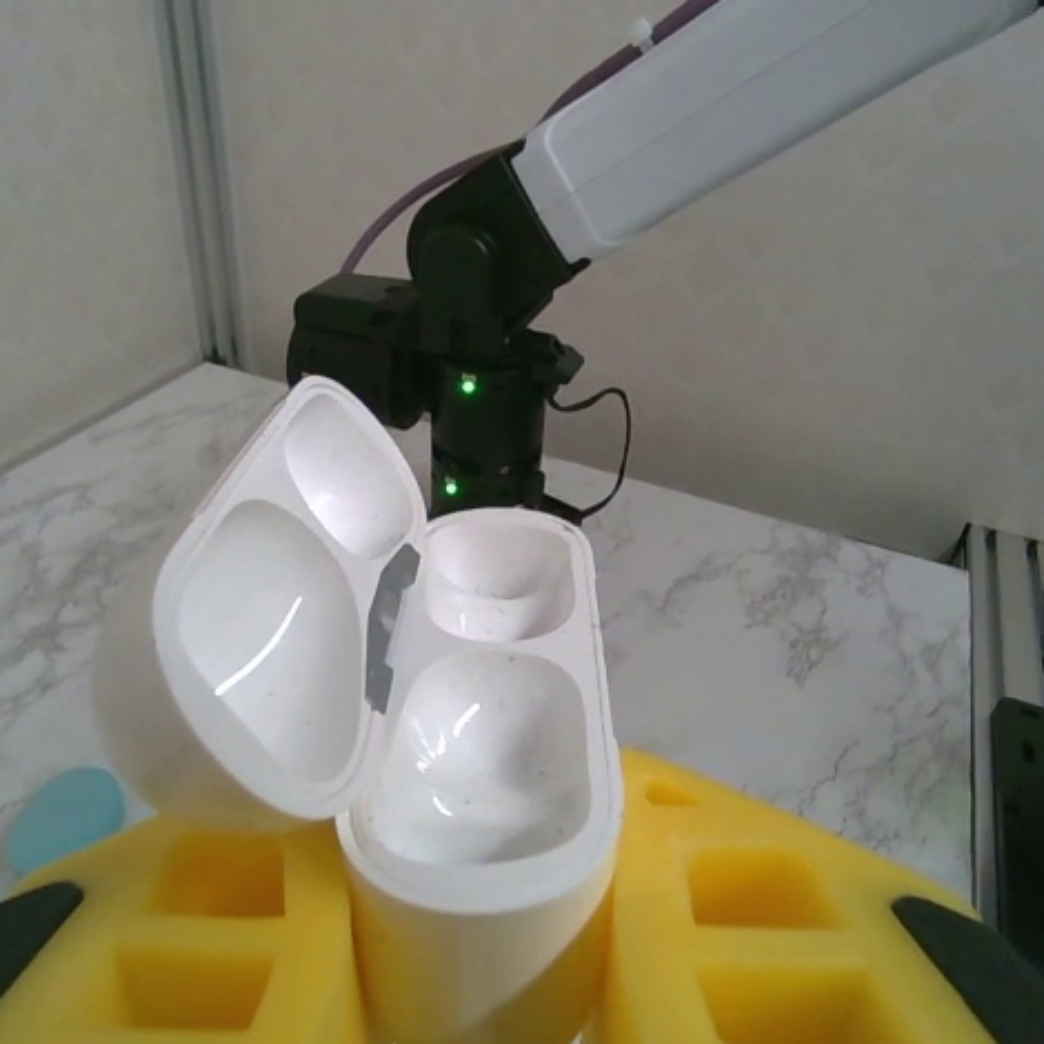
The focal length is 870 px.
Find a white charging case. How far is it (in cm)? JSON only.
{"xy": [320, 654], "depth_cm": 7.4}
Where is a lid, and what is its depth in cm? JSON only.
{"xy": [276, 598], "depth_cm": 7.4}
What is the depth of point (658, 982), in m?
0.055
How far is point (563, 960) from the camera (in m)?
0.062
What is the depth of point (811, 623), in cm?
59.0
